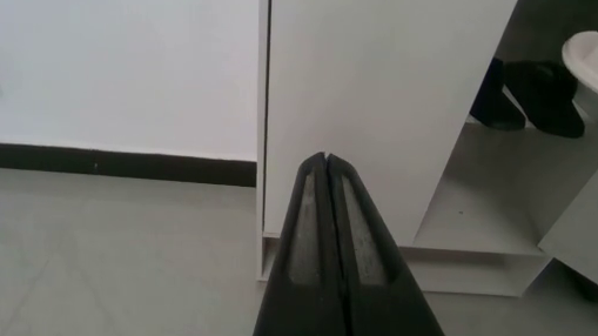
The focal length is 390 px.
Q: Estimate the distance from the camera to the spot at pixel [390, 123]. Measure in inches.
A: 18
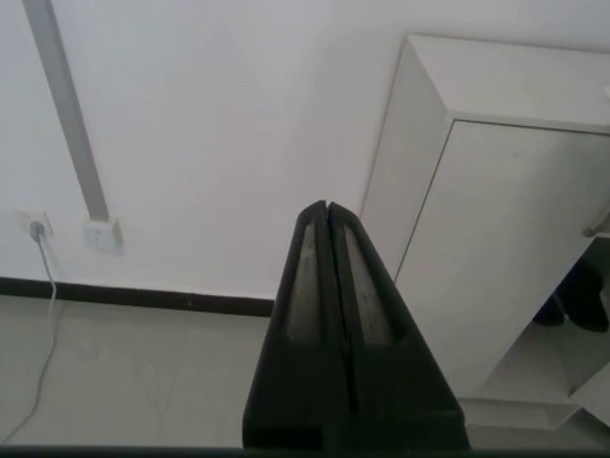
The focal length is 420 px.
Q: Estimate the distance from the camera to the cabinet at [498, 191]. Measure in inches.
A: 19
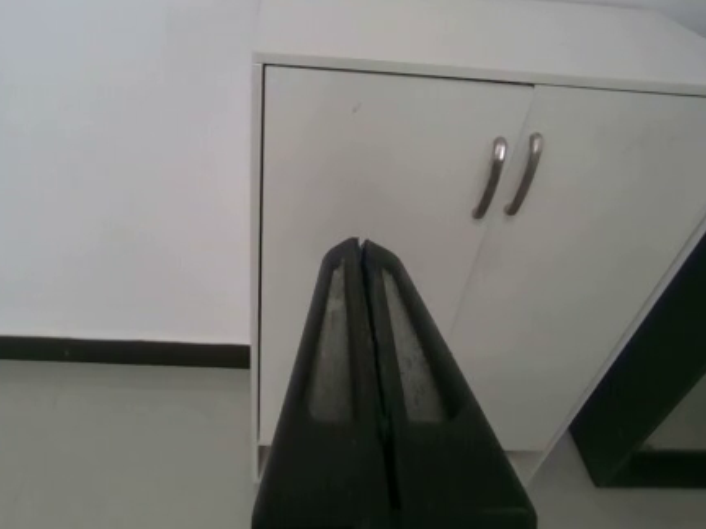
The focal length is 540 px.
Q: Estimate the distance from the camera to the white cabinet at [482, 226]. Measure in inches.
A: 22
